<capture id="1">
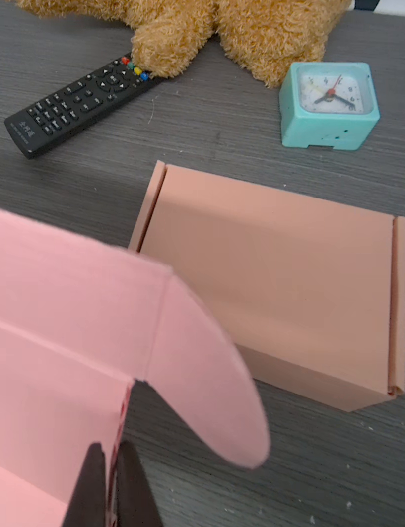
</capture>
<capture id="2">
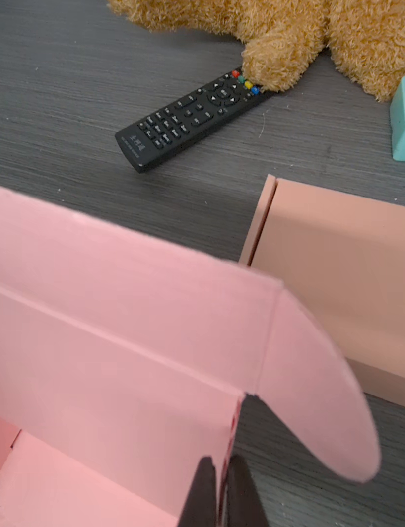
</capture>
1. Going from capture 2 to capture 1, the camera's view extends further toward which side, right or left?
Right
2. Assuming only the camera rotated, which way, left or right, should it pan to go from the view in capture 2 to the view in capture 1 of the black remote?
Right
